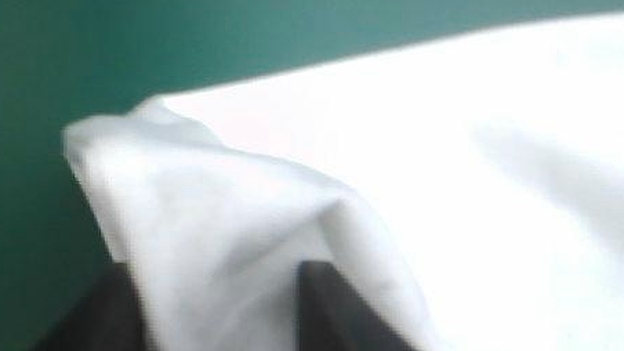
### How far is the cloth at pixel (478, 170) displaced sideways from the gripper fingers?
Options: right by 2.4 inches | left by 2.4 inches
right by 2.4 inches

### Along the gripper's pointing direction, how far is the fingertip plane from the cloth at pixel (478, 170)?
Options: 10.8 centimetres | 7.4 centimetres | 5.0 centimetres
5.0 centimetres

